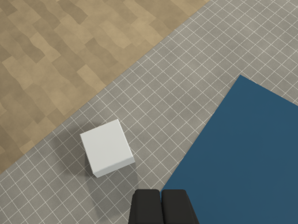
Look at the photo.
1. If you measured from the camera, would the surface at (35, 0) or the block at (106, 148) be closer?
The block at (106, 148)
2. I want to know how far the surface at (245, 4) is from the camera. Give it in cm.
Roughly 44.0cm
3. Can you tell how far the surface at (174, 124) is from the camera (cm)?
Roughly 38.5cm
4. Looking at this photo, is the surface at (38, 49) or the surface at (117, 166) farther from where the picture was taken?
The surface at (38, 49)
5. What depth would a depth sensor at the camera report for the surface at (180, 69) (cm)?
Roughly 41.1cm
